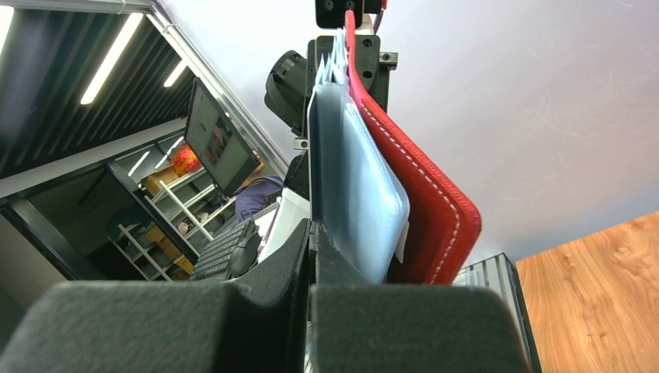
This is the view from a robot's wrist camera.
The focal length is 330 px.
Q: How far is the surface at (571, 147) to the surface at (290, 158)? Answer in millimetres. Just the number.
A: 568
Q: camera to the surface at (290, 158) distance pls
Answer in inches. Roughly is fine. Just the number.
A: 32
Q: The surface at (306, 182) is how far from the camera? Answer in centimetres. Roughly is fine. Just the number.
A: 41
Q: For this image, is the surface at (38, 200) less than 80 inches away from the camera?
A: nope
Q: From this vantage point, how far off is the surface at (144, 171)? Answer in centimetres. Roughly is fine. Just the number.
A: 438
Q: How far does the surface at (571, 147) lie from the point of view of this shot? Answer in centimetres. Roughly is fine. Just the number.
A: 60
